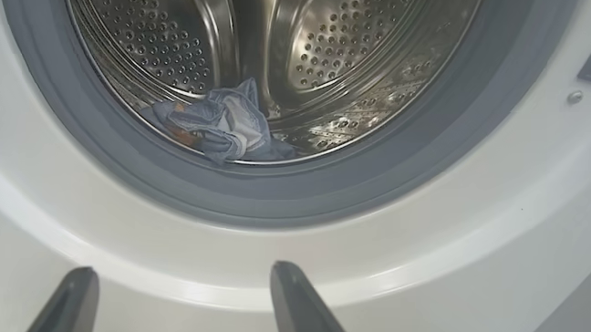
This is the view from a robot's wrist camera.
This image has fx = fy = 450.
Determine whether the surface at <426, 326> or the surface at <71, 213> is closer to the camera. I'd say the surface at <71, 213>.
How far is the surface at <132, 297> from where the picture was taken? Roughly 13.4 in.
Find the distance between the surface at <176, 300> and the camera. Depth: 13.7 in.
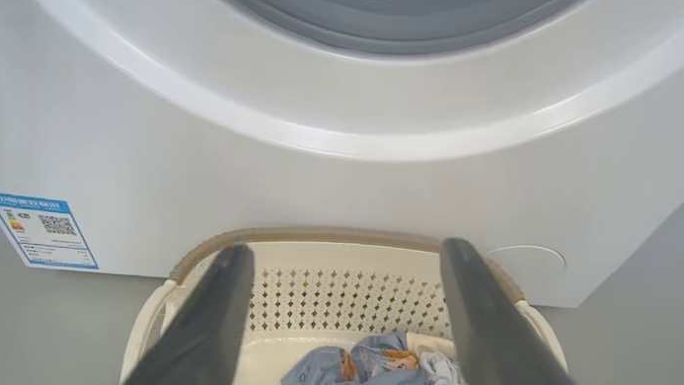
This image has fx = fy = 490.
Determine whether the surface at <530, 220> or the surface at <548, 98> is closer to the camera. I'd say the surface at <548, 98>.
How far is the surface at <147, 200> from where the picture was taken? Roughly 14.8 in.
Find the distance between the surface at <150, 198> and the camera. Depth: 14.8 in.
